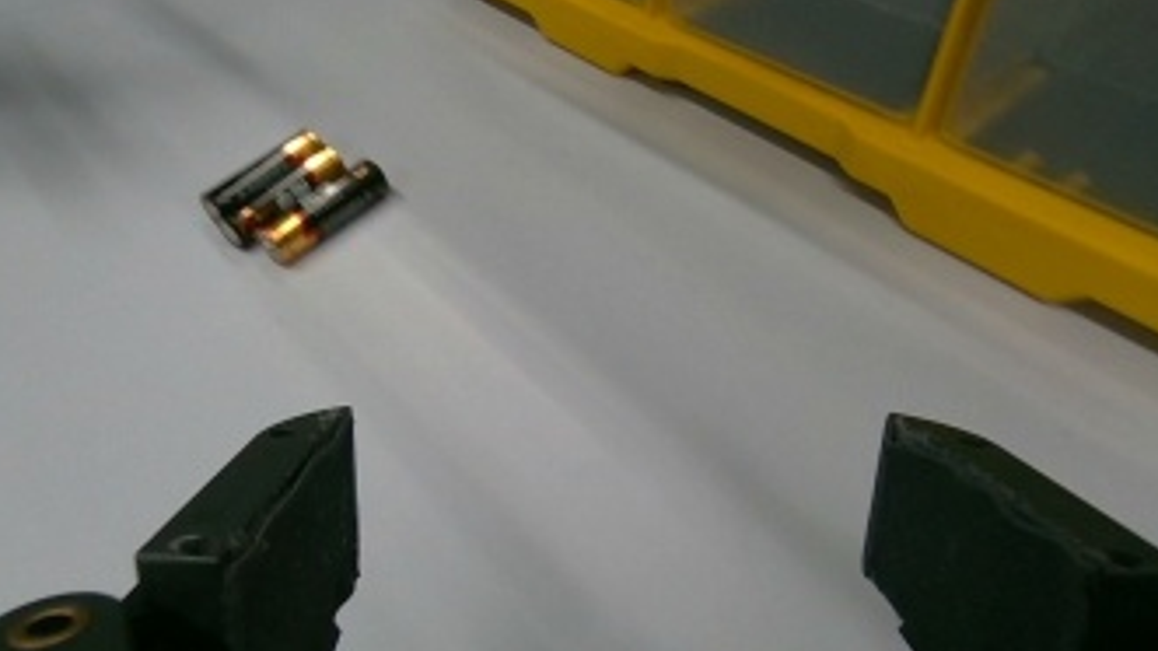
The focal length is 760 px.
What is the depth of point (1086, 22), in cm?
19.3
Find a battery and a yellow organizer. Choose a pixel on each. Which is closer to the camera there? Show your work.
Battery: at (341, 201), depth: about 26.7 cm
Yellow organizer: at (1051, 110), depth: about 20.9 cm
Compare the depths: 20.9 < 26.7
Closer to the camera: yellow organizer
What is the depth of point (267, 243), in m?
0.26
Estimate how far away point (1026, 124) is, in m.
0.22
